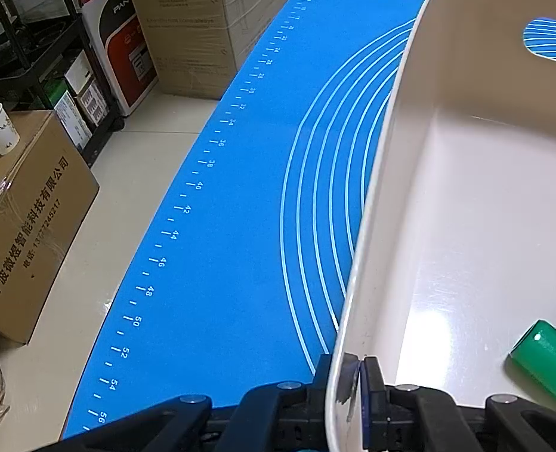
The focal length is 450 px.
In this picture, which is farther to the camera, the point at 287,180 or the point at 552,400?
the point at 287,180

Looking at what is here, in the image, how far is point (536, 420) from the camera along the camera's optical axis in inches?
2.72

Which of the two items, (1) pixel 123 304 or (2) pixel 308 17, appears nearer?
(1) pixel 123 304

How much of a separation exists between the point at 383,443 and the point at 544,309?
0.566ft

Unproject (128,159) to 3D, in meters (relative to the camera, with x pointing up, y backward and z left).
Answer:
(0.156, -0.990, 0.350)

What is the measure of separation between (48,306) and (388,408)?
865mm

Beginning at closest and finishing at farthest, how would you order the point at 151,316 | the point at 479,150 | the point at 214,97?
1. the point at 151,316
2. the point at 479,150
3. the point at 214,97

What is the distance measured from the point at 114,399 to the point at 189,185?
0.14 m

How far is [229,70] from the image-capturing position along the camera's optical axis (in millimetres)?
960

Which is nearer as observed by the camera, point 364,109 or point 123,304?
point 123,304

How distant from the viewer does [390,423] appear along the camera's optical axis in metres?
0.09

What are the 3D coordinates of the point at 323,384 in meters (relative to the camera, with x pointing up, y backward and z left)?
(-0.039, -0.105, -0.011)

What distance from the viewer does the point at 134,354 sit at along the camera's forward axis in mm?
235

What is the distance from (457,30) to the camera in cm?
24.7

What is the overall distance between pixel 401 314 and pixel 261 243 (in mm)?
91

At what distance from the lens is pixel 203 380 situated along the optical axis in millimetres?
222

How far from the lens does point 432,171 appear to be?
0.892ft

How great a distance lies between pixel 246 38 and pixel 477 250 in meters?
0.84

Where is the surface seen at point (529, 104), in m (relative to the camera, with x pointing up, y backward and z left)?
(0.091, -0.273, -0.175)

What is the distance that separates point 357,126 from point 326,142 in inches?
1.05

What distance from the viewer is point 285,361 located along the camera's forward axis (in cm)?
22.2

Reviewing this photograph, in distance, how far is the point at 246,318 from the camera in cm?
23.8

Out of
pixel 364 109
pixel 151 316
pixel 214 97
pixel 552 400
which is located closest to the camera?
pixel 552 400
